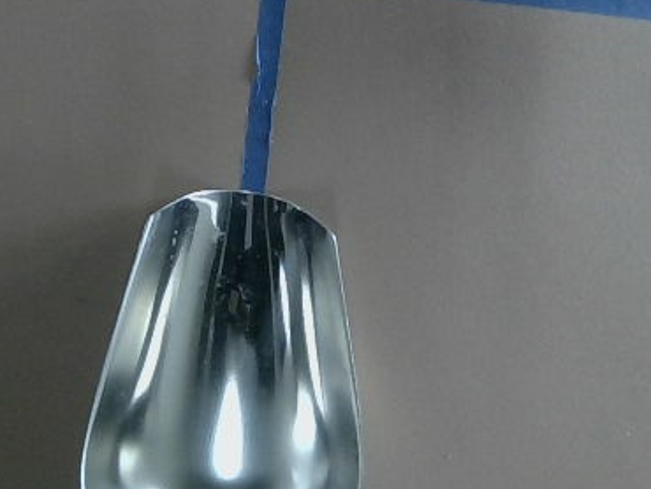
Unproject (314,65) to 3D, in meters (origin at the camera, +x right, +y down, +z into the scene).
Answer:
(-0.005, -0.071, 0.319)

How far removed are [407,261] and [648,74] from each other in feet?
0.40

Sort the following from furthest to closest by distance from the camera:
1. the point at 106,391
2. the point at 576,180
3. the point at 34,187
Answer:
the point at 576,180 → the point at 34,187 → the point at 106,391

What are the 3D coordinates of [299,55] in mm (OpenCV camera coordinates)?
(-10, -75, 318)

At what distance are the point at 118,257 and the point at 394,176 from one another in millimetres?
114

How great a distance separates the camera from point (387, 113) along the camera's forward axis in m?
0.32

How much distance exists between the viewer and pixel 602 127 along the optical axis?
1.092 feet

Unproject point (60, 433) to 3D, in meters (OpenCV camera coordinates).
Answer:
(-0.104, 0.074, 0.316)

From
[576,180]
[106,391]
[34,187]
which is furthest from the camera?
[576,180]

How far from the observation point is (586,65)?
13.02 inches

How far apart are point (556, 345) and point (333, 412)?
9.7cm

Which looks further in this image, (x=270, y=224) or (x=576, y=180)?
(x=576, y=180)

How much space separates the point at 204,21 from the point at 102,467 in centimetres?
17.1

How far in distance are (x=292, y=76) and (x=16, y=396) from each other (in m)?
0.17

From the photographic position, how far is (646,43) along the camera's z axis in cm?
33.3

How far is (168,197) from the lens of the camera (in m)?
0.32

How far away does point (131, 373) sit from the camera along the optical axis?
0.29 metres

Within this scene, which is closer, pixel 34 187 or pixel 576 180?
pixel 34 187

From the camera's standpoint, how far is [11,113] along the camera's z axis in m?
0.31

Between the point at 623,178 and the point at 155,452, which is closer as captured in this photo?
the point at 155,452

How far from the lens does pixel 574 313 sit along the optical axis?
33.6 centimetres

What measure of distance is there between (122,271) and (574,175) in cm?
18.4

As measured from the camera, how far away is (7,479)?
0.32 meters
